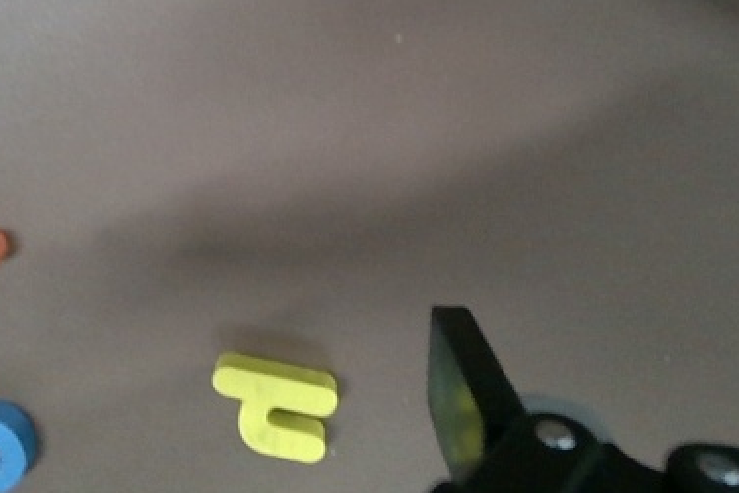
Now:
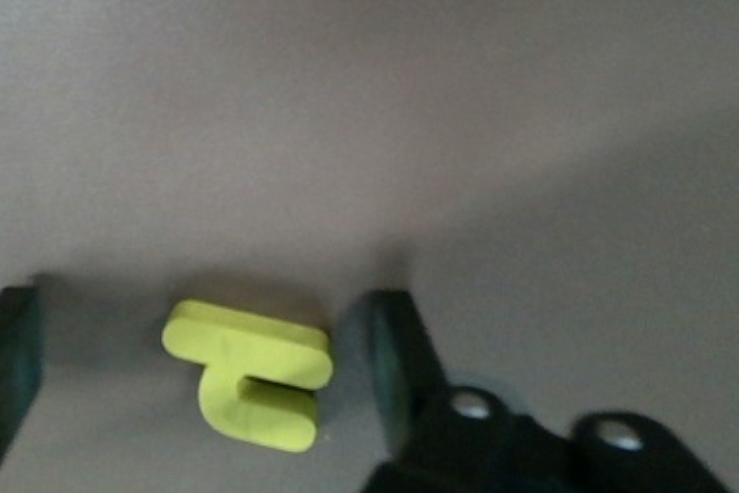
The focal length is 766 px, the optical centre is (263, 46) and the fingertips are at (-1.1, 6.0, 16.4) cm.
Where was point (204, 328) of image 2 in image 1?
[242, 373]
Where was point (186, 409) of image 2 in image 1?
[229, 433]
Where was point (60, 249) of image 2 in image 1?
[136, 313]
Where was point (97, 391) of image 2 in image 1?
[163, 422]
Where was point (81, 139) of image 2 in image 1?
[146, 218]
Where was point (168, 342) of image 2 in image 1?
[216, 383]
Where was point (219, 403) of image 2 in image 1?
[254, 428]
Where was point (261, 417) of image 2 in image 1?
[285, 438]
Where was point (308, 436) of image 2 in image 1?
[319, 451]
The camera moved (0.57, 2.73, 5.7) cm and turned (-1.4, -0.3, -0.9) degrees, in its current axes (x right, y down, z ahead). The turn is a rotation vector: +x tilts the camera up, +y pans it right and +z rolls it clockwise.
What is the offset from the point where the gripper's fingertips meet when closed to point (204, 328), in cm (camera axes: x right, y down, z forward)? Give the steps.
Same point in image 1: (242, 373)
Lens distortion: small
Without the rotation = (242, 373) rotated by (1.4, 0.3, 0.9) degrees = (241, 351)
Parallax in x = 241 - 204 = 37 px
Pixels from centre = 241 - 263 = -22 px
Depth = (focal length * move right - pixels from centre * move ahead) / parallax = (766 * 0.57 - (-22) * 5.7) / 37 = (436.62 - (-125.4)) / 37 = 562.02 / 37 = 15.2 cm
Right of the camera = (x - centre x) * depth / focal length = (204 - 263) * 15.2 / 766 = -1.2 cm
Down from the camera = (y - centre y) * depth / focal length = (328 - 46) * 15.2 / 766 = 5.6 cm
From the fingertips = (right, down, depth) - fingertips = (-1.2, 5.6, 15.2) - (-1.1, 6.0, 16.4) = (-0.1, -0.4, -1.2) cm
Between the fingers? yes
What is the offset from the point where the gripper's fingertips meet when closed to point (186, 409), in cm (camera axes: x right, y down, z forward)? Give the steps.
Same point in image 1: (229, 433)
Lens distortion: small
Without the rotation = (229, 433) rotated by (1.4, 0.3, 0.9) degrees = (228, 409)
Parallax in x = 228 - 186 = 42 px
Pixels from centre = 228 - 263 = -35 px
Depth = (focal length * move right - pixels from centre * move ahead) / parallax = (766 * 0.57 - (-35) * 5.7) / 42 = (436.62 - (-199.5)) / 42 = 636.12 / 42 = 15.1 cm
Right of the camera = (x - centre x) * depth / focal length = (186 - 263) * 15.1 / 766 = -1.5 cm
Down from the camera = (y - centre y) * depth / focal length = (409 - 46) * 15.1 / 766 = 7.2 cm
From the fingertips = (right, down, depth) - fingertips = (-1.5, 7.2, 15.1) - (-1.1, 6.0, 16.4) = (-0.4, 1.2, -1.3) cm
Between the fingers? maybe
